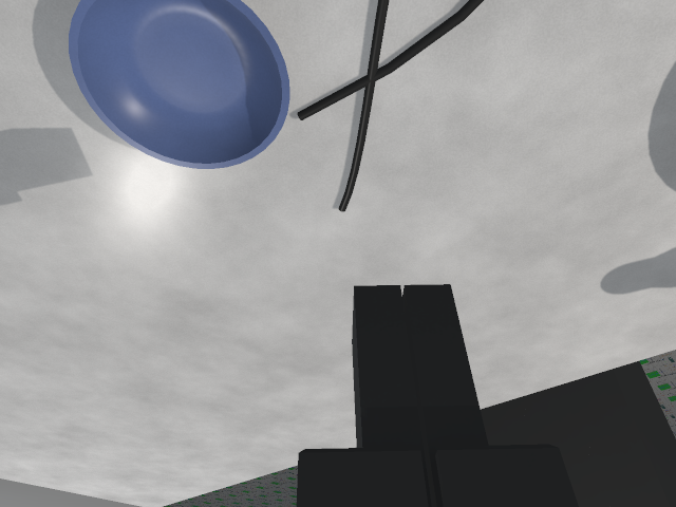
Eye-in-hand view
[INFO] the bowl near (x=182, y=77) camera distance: 18.6 cm
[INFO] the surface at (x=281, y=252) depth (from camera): 27.3 cm
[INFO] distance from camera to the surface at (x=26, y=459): 56.1 cm
